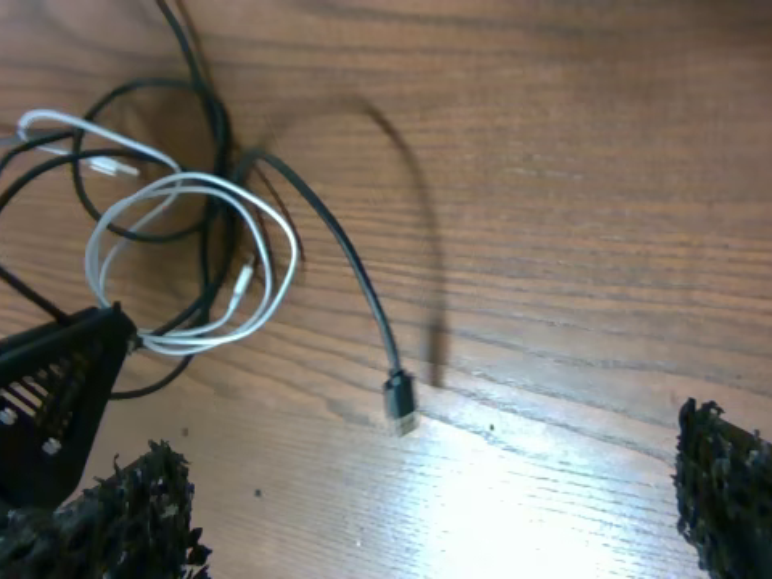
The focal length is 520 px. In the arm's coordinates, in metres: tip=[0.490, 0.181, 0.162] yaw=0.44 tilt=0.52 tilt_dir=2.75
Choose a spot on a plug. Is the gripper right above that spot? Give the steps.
Plug: pixel (399, 399)
Where the gripper would land: (542, 342)
Error right in the image ~ -0.074 m
Error up in the image ~ -0.035 m
Image right, in the arm's axes = (cos(yaw), sin(yaw)) = (cos(0.44), sin(0.44)) = (0.905, 0.426)
Image up, in the arm's axes = (-sin(yaw), cos(yaw)) = (-0.426, 0.905)
Move = error right * image right + error up * image up = -0.074 * (0.905, 0.426) + (-0.035) * (-0.426, 0.905) = (-0.052, -0.063) m
Target = tip + move = (0.490, 0.181) + (-0.052, -0.063) = (0.438, 0.118) m
Distance to move = sqrt((-0.052)**2 + (-0.063)**2) = 0.082 m
Lined up (within 0.02 m)? 0.082 >= 0.02, so no
